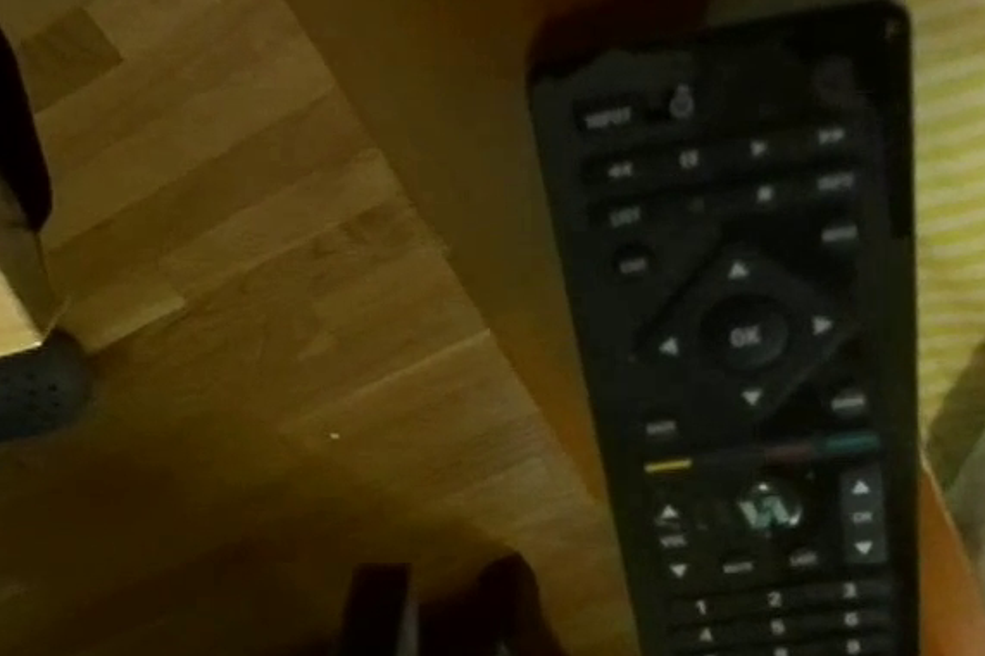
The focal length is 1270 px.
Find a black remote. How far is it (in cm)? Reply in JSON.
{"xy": [720, 99], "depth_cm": 18.2}
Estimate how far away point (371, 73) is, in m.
0.212
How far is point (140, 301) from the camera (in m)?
1.374
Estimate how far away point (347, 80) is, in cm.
21.3
